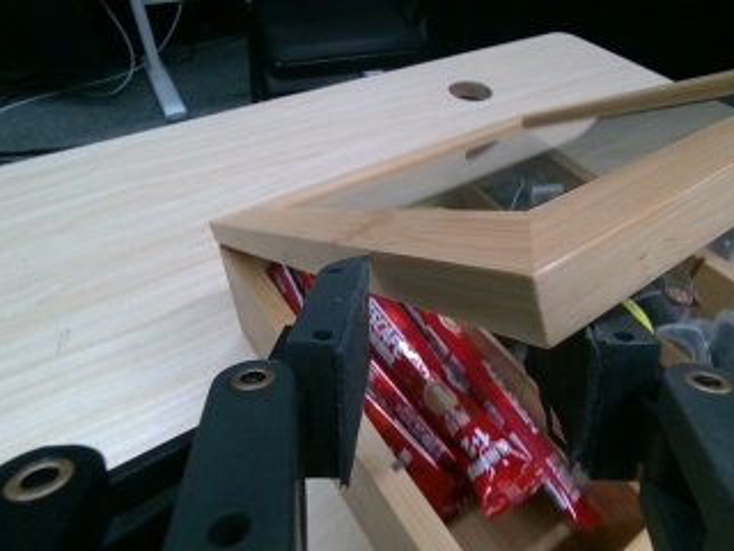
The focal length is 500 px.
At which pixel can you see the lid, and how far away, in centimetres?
(611, 230), 7.9cm
